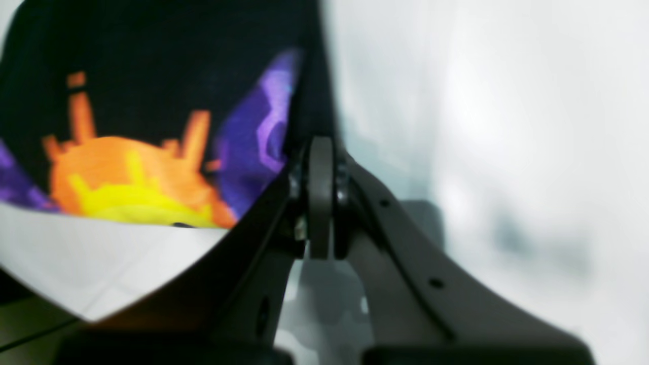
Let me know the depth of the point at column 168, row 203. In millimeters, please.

146 millimeters

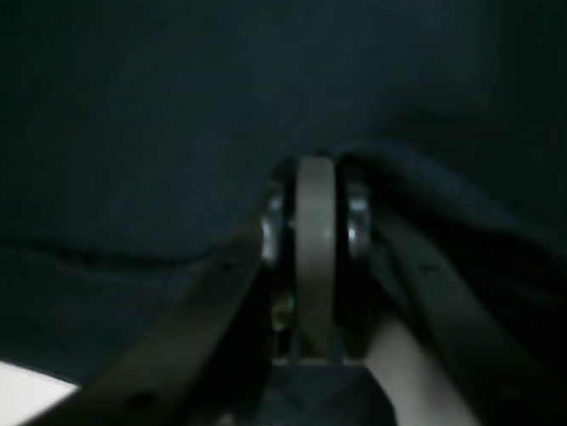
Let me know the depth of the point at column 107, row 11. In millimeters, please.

288 millimeters

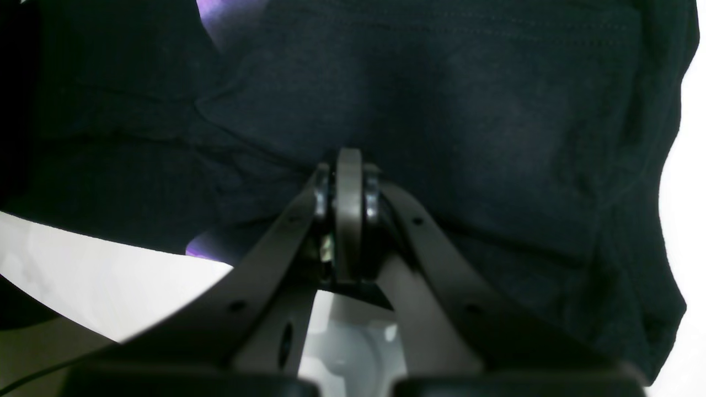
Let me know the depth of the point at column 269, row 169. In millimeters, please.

165 millimeters

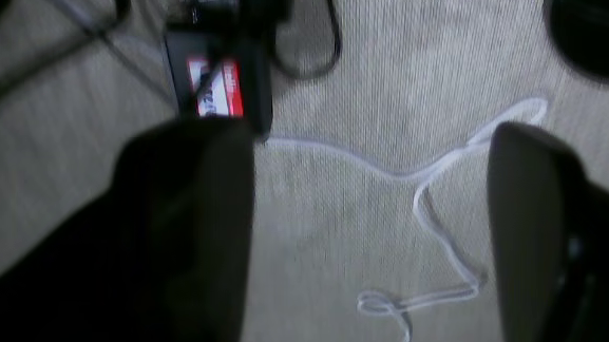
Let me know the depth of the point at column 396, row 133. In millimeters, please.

731 millimeters

